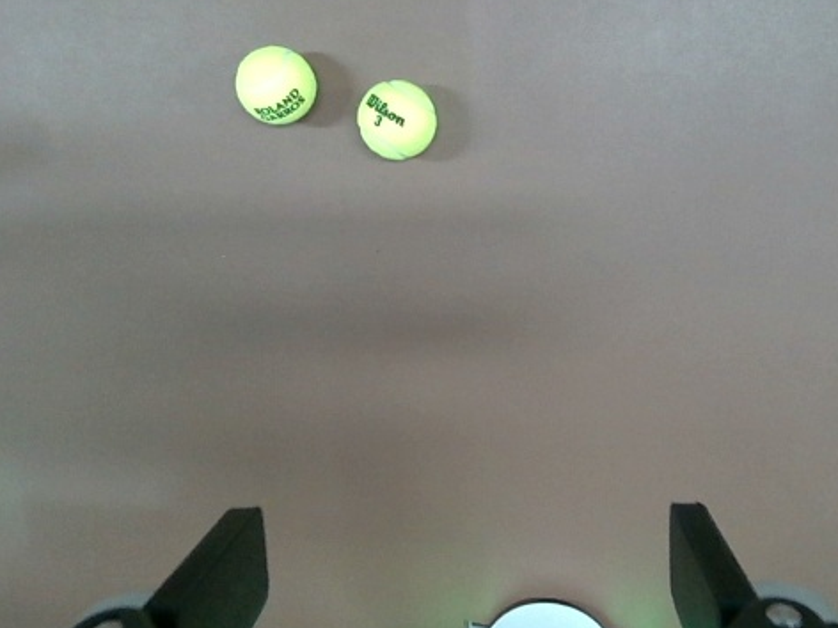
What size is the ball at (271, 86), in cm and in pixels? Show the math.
True size ≈ 6.7 cm
Endpoints: (237, 86), (316, 86)
Size in the image = 316 − 237 = 79 px
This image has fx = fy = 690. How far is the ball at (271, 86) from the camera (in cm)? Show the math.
Distance from the camera = focal length × true size / size in the image = 690 × 6.7 / 79 = 58.5 cm
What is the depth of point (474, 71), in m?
0.630
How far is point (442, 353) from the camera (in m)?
0.697
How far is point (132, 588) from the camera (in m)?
0.800
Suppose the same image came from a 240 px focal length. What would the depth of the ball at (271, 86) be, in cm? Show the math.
Distance from the camera = focal length × true size / size in the image = 240 × 6.7 / 79 = 20.4 cm
